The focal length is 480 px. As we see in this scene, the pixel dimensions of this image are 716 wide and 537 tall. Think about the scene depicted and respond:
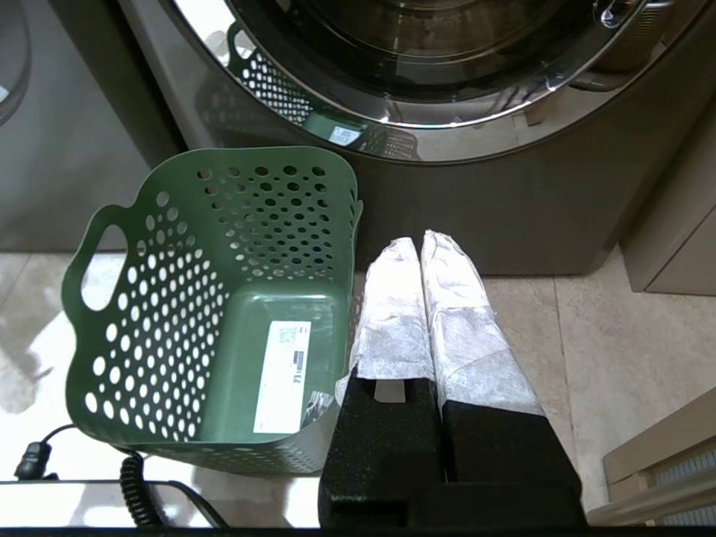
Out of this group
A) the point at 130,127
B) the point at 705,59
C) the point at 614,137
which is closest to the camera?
the point at 705,59

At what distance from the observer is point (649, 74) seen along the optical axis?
0.485 m

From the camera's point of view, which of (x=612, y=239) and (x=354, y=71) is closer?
(x=354, y=71)

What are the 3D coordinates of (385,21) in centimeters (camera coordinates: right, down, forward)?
(3.3, -28.4, 55.1)

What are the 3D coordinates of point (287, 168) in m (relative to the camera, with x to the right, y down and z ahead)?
(-0.095, -0.137, 0.662)

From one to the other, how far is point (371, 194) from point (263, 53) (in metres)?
0.246

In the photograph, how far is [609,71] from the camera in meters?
0.487

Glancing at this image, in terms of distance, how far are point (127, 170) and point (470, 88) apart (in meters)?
0.526

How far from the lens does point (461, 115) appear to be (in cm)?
55.5

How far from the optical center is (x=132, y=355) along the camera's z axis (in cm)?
58.1

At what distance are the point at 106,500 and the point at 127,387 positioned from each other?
5.31 inches

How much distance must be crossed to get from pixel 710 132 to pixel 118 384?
2.557 feet

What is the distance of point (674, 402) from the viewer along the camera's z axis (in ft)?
2.373

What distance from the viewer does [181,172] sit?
2.146ft

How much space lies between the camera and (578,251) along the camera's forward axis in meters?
0.766

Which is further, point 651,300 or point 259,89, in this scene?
point 651,300

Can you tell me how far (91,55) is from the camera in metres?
0.600

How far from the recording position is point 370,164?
25.26 inches

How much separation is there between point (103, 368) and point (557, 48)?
0.598 m

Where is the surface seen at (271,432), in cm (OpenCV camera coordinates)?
(-12.9, 24.9, 73.8)

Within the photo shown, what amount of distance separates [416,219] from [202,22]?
38.3 cm

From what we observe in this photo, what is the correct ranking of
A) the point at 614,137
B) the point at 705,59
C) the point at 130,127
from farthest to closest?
the point at 130,127 → the point at 614,137 → the point at 705,59

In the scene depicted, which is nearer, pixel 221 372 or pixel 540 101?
pixel 540 101
